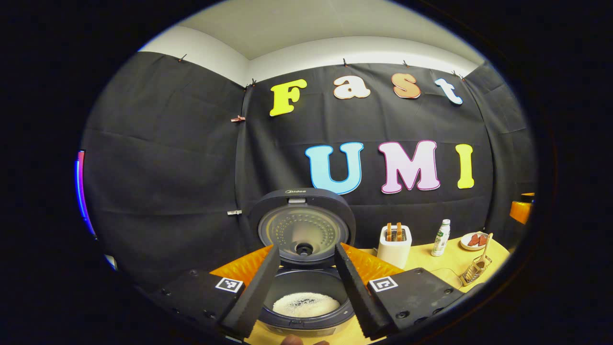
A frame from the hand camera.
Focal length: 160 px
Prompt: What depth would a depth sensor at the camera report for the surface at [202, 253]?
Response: I'd estimate 61.9 centimetres.

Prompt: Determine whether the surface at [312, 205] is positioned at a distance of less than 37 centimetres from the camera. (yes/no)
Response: yes

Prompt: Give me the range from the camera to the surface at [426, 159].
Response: The camera is 64.6 centimetres from the surface at [426, 159].

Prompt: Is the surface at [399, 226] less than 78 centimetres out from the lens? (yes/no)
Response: yes

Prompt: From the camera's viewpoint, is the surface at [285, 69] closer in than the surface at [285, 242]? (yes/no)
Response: no

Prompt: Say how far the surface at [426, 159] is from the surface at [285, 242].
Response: 82.6 centimetres or so.

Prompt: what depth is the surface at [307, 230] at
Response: 35.0 centimetres from the camera.

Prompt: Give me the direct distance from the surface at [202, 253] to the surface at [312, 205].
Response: Looks like 82.5 centimetres.

